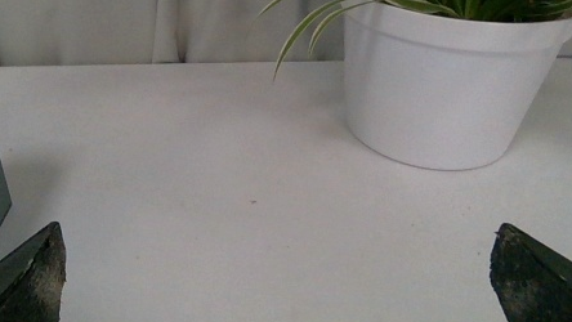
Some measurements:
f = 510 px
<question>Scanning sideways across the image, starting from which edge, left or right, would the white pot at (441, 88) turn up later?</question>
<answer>left</answer>
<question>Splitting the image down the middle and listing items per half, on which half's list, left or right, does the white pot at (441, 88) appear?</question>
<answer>right</answer>
